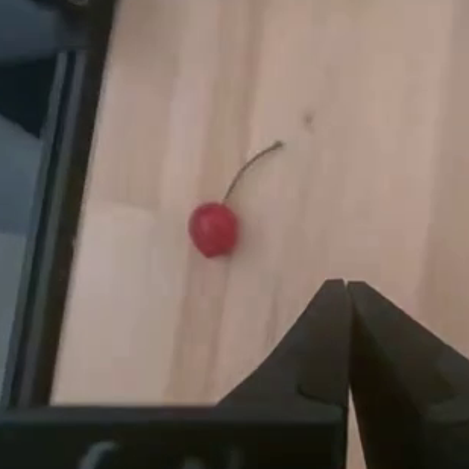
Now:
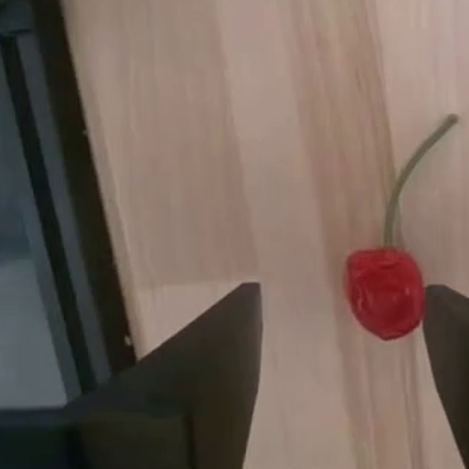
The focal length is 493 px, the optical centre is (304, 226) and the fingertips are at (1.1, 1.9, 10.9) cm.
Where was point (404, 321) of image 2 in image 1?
[217, 246]
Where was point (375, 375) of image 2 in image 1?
[202, 289]
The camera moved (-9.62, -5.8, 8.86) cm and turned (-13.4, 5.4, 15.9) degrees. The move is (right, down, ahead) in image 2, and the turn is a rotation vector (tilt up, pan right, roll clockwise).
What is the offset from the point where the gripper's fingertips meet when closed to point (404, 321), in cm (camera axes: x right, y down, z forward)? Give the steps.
In image 1: (217, 246)
Lens distortion: small
Corrected for the turn = (217, 246) rotated by (13.4, -5.4, -15.9) degrees = (160, 161)
Shift in x = 160 - 404 = -244 px
Pixels from centre = 160 - 304 = -144 px
Depth = (focal length * move right - pixels from centre * move ahead) / shift = (493 * (-9.62) - (-144) * 8.86) / (-244) = (-4742.66 - (-1275.84)) / (-244) = -3466.82 / (-244) = 14.2 cm
Right of the camera = (x - centre x) * depth / focal length = (404 - 304) * 14.2 / 493 = 2.9 cm
Down from the camera = (y - centre y) * depth / focal length = (321 - 226) * 14.2 / 493 = 2.7 cm
Offset = (right, down, depth) - fingertips = (2.9, 2.7, 14.2) - (1.1, 1.9, 10.9) = (1.8, 0.8, 3.3) cm
Is that point where the fingertips would close? no
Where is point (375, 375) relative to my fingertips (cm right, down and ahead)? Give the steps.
In image 1: (202, 289)
Lens distortion: small
Corrected for the turn = (202, 289) rotated by (13.4, -5.4, -15.9) degrees = (160, 207)
Shift in x = 160 - 375 = -215 px
Pixels from centre = 160 - 304 = -144 px
Depth = (focal length * move right - pixels from centre * move ahead) / shift = (493 * (-9.62) - (-144) * 8.86) / (-215) = (-4742.66 - (-1275.84)) / (-215) = -3466.82 / (-215) = 16.1 cm
Right of the camera = (x - centre x) * depth / focal length = (375 - 304) * 16.1 / 493 = 2.3 cm
Down from the camera = (y - centre y) * depth / focal length = (375 - 226) * 16.1 / 493 = 4.9 cm
Offset = (right, down, depth) - fingertips = (2.3, 4.9, 16.1) - (1.1, 1.9, 10.9) = (1.2, 3.0, 5.2) cm
Is that point where the fingertips would close? no
